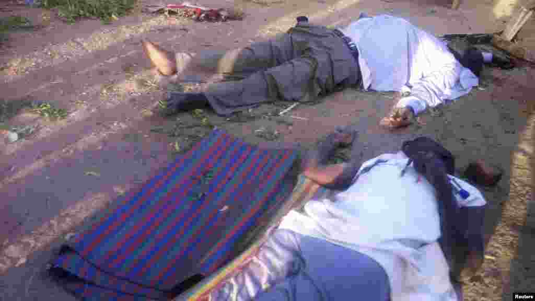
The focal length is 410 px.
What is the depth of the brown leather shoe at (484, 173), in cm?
289.3
